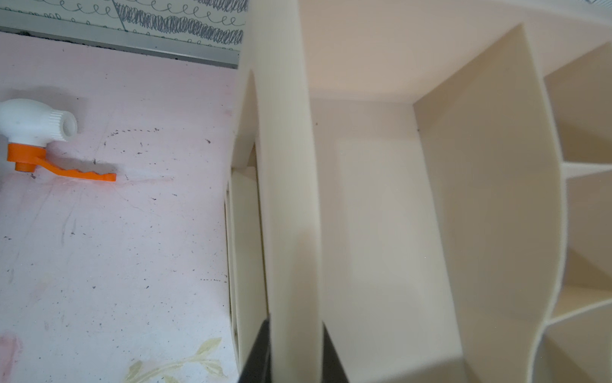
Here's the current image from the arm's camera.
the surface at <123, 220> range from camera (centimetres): 27.6
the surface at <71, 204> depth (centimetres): 26.2
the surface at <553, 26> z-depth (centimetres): 10.6
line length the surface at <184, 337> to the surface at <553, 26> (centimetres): 35.9
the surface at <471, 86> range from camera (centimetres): 12.8
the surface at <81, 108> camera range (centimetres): 28.0
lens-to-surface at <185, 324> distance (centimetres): 27.9
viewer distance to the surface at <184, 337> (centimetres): 27.7
